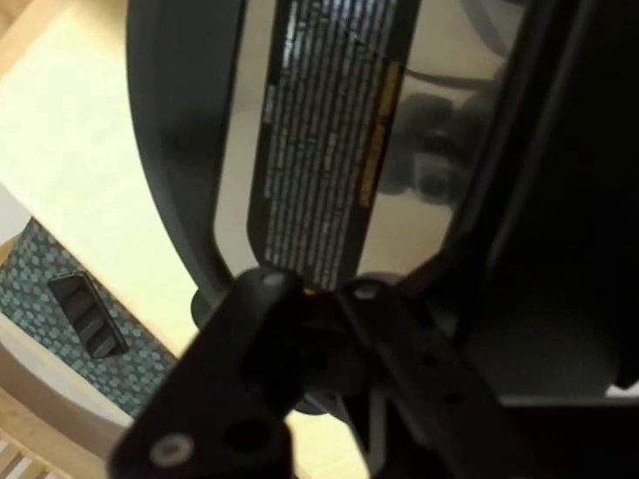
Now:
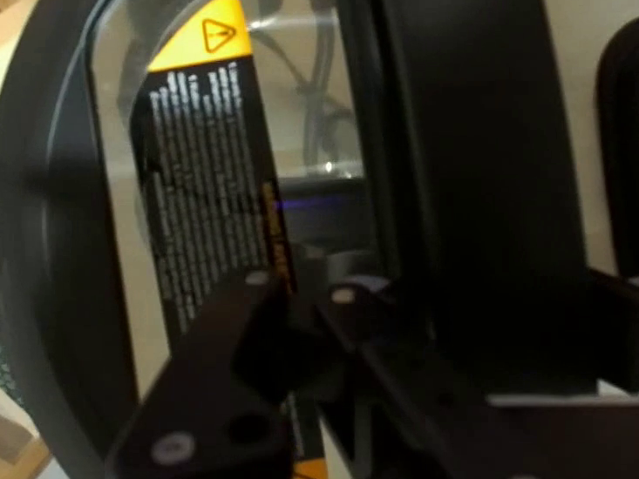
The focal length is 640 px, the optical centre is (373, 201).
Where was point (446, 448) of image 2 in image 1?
on the gripper
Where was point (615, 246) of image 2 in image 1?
moved
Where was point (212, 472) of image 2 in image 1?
on the gripper
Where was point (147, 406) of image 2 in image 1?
on the gripper
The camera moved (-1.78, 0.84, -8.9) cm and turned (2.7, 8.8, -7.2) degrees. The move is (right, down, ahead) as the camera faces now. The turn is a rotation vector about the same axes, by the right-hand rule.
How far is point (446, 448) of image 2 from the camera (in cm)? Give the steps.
Match in image 1: it moves with the camera, so can't triangulate
Depth by eye ≈ 7.7 cm
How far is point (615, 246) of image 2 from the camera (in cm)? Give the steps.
Match in image 1: it moved, so can't triangulate
Depth by eye ≈ 15.2 cm
